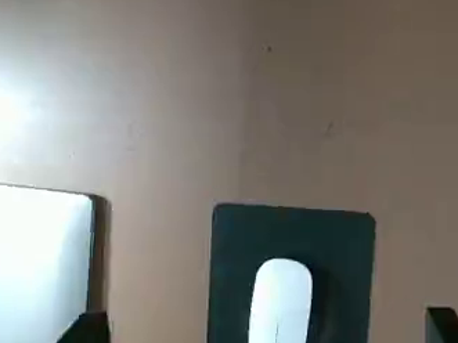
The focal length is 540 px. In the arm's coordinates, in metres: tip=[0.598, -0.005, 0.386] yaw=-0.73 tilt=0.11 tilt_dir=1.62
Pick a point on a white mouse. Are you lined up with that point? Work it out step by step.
White mouse: pixel (282, 284)
Where the gripper would land: (324, 163)
Error right in the picture ≈ -0.041 m
Error up in the picture ≈ -0.117 m
Picture right, in the arm's axes = (cos(yaw), sin(yaw)) = (cos(-0.73), sin(-0.73)) = (0.745, -0.667)
Picture up, in the arm's axes = (-sin(yaw), cos(yaw)) = (0.667, 0.745)
Move = error right * picture right + error up * picture up = -0.041 * (0.745, -0.667) + (-0.117) * (0.667, 0.745) = (-0.109, -0.060) m
Goal = tip + move = (0.598, -0.005) + (-0.109, -0.060) = (0.489, -0.065) m
Length of the move = sqrt((-0.109)^2 + (-0.060)^2) = 0.124 m
Lined up (within 0.02 m)? 0.124 >= 0.02, so no
